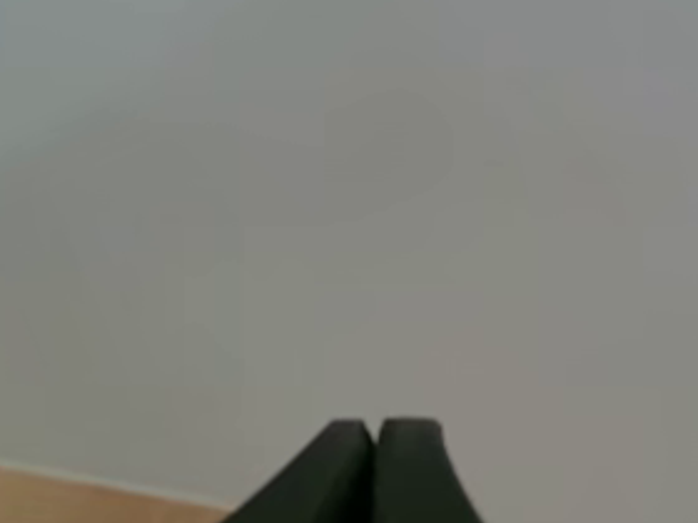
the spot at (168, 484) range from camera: 0.449m.
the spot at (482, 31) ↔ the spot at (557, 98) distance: 0.032m.
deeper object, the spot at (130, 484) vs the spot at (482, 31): The spot at (130, 484).
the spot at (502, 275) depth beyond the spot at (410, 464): 0.234m.
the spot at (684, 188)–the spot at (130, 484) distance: 0.281m.
